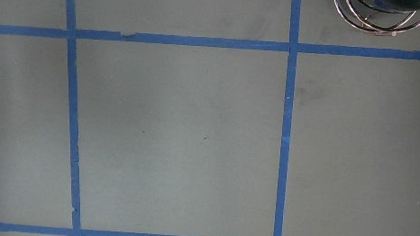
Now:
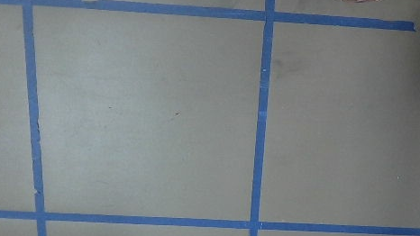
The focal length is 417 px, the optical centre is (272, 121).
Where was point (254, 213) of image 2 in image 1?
[277, 235]
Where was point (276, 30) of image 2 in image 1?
[299, 60]
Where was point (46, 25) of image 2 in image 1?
[88, 56]
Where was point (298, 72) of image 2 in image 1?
[321, 100]
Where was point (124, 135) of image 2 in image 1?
[156, 158]
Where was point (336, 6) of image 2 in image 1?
[357, 38]
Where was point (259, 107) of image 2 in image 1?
[282, 133]
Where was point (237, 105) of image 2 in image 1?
[262, 131]
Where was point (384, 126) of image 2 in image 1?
[404, 152]
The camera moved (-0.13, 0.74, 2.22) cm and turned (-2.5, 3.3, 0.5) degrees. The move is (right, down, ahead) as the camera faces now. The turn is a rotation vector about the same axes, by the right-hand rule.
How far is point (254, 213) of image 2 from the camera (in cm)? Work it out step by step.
Same point in image 1: (277, 235)
Lens distortion: small
Without the rotation = (277, 235) rotated by (2.5, -3.3, -0.5) degrees = (254, 216)
Shift in y = 216 - 213 = 3 px, too small to triangulate
Depth ≈ 48.5 cm
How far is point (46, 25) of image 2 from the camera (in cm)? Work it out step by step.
Same point in image 1: (88, 56)
Lens distortion: small
Without the rotation = (88, 56) rotated by (2.5, -3.3, -0.5) degrees = (56, 37)
Shift in y = 37 - 25 = 12 px
Pixels from centre = 37 - 121 = -84 px
Depth = (focal length × move down - pixels from centre × move ahead) / shift = (417 × 0.74 - (-84) × 2.22) / 12 = (308.58 - (-186.48)) / 12 = 495.06 / 12 = 41.3 cm
